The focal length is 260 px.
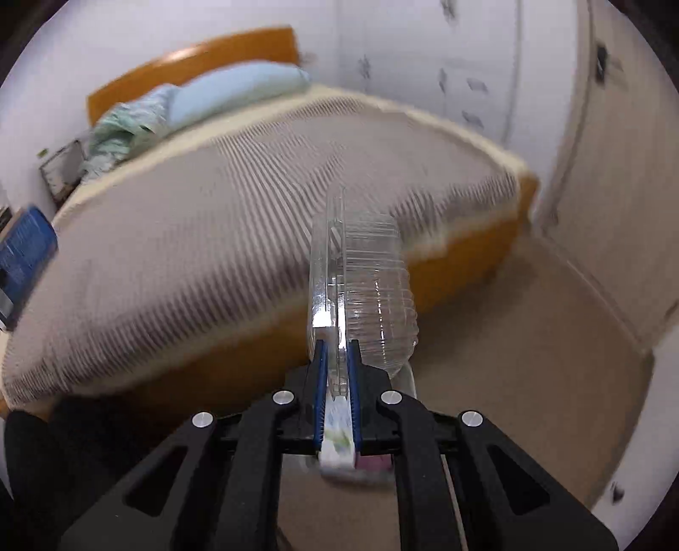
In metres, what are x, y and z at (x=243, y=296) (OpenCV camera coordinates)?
(-0.134, 0.022, 0.352)

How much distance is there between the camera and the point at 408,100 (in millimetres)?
1362

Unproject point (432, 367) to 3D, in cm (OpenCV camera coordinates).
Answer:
(27.2, 24.8, 69.4)

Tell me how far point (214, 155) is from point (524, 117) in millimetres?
1247

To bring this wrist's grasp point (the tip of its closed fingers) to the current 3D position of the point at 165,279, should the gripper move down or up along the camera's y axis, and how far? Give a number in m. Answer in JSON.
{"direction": "up", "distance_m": 0.039}

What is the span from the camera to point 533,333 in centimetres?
72.0

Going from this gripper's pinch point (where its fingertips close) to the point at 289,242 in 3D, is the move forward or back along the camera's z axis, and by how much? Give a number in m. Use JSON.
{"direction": "forward", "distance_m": 0.226}

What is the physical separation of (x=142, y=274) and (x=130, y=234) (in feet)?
0.543

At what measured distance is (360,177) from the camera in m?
0.456

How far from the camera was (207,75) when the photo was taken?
1.076 meters

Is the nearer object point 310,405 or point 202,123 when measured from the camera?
point 310,405

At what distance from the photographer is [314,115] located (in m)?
0.835

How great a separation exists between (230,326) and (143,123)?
1187mm

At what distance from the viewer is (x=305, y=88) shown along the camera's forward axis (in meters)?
1.300

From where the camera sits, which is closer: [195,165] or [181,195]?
[181,195]

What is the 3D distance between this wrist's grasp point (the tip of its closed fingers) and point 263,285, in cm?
25.2

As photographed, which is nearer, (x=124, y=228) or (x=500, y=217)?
(x=124, y=228)

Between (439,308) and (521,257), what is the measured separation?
0.535 m

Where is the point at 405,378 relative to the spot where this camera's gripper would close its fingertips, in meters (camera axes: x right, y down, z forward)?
(0.141, 0.170, 0.391)

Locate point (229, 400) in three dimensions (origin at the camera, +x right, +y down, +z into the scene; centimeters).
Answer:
(-26.9, 29.4, 55.8)

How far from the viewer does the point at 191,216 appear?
0.402 metres

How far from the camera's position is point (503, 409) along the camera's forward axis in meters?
0.580

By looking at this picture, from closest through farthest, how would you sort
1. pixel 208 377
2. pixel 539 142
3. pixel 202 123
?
pixel 208 377
pixel 539 142
pixel 202 123

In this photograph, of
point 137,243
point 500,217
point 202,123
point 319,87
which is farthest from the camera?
point 319,87

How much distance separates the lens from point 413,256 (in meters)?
0.467

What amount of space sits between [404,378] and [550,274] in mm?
900

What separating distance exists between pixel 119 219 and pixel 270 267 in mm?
443
